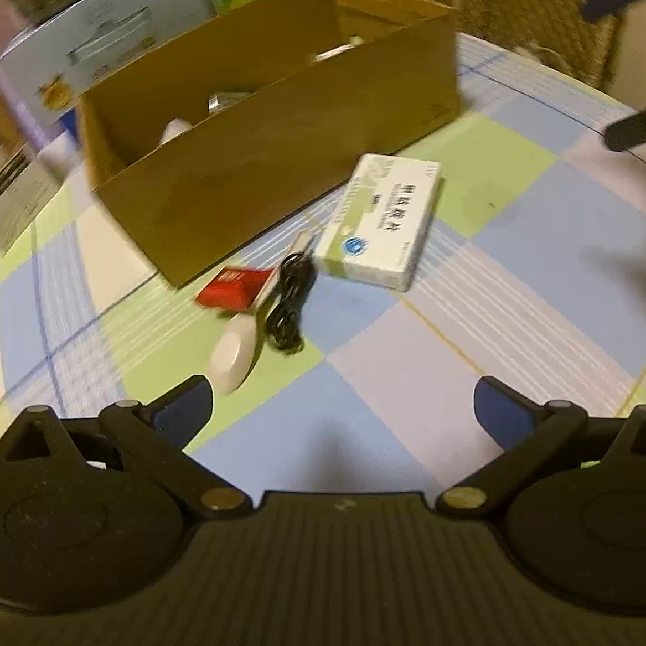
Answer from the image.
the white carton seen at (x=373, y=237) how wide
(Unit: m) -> 0.074 metres
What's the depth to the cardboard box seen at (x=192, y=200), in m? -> 0.293 metres
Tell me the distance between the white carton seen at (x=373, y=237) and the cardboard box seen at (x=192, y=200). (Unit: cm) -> 14.1 centimetres
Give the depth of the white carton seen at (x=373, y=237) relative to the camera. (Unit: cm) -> 31.0 centimetres
